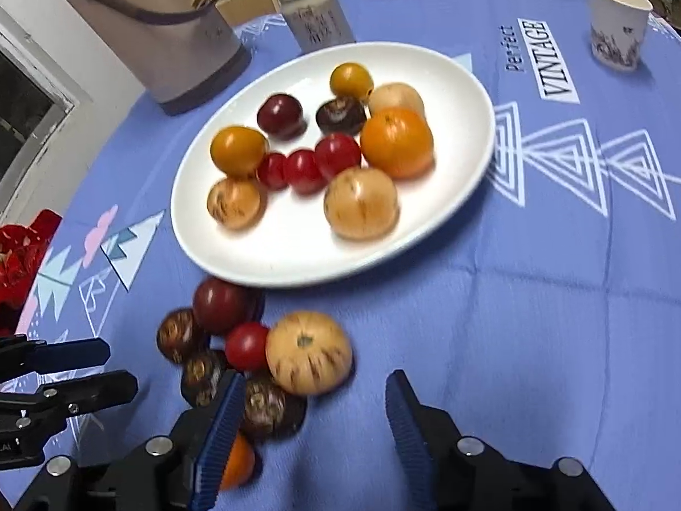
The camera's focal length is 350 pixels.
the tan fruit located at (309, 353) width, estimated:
43 millimeters
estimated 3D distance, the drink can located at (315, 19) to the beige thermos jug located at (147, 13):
193 millimeters
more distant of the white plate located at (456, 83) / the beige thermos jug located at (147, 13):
the beige thermos jug
